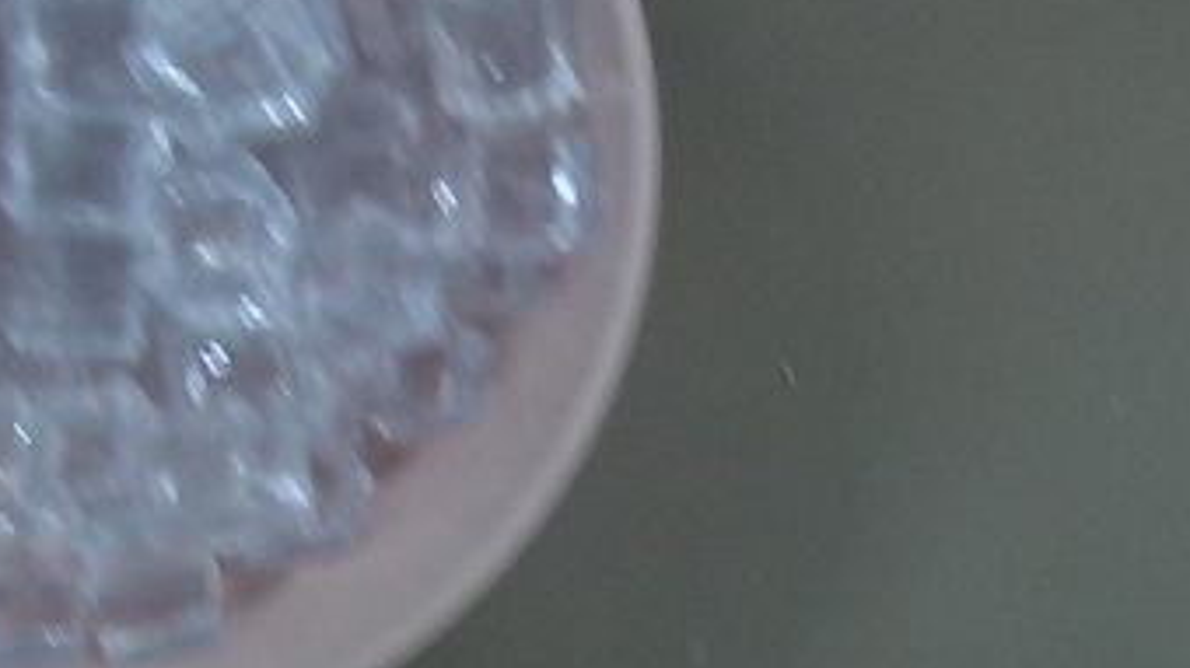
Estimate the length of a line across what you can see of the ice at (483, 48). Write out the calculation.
Real span ≈ 2.5 cm
Opposite edges: (432, 55), (571, 37)
Span in pixels = √((571 - 432)² + (55 - 37)²) = 140 px
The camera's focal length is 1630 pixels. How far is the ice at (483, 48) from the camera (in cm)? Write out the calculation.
Distance from the camera = focal length × real span / span in pixels = 1630 × 2.5 / 140 = 29.1 cm
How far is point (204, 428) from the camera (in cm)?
29.2
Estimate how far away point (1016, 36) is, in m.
0.355
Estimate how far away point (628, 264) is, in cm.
25.2
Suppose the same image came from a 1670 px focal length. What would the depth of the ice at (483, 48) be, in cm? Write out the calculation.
Distance from the camera = focal length × real span / span in pixels = 1670 × 2.5 / 140 = 29.8 cm
